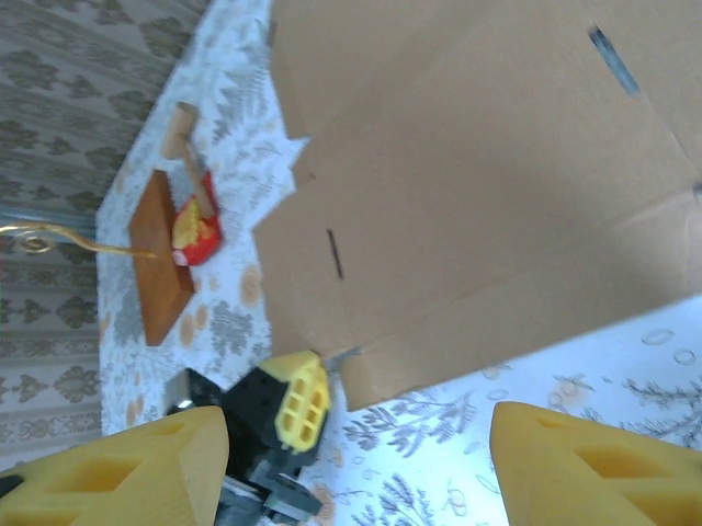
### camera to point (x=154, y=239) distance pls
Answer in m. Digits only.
0.560

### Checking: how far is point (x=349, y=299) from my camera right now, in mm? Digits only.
295

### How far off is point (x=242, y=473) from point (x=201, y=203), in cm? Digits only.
30.5

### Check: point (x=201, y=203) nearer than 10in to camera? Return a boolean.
False

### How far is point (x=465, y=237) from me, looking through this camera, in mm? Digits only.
242

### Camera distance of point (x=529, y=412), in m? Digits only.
0.082

